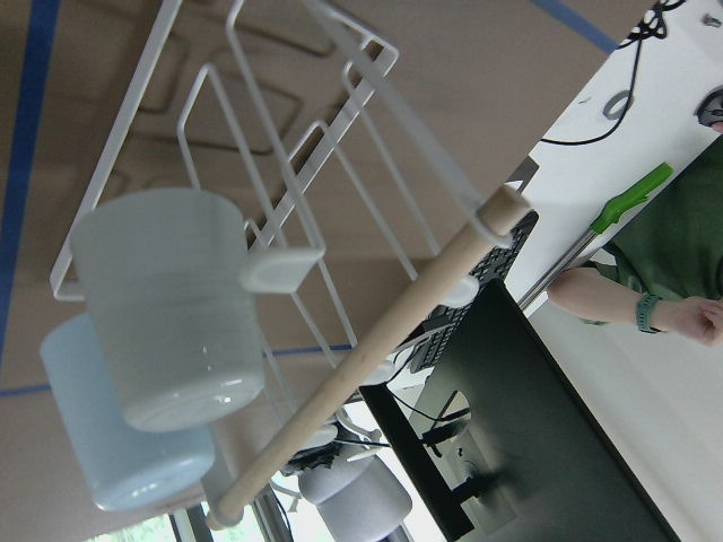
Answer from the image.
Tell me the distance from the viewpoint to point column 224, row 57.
0.274 m, roughly.

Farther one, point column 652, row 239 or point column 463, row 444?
Point column 652, row 239 is further away.

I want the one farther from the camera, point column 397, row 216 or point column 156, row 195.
Point column 397, row 216 is further away.

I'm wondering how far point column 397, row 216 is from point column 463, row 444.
It comes to 0.414 m.

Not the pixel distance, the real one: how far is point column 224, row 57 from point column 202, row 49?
Looks like 0.012 m.

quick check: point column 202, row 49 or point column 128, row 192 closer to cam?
Point column 202, row 49 is closer to the camera.

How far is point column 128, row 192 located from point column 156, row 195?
I get 0.122 m.

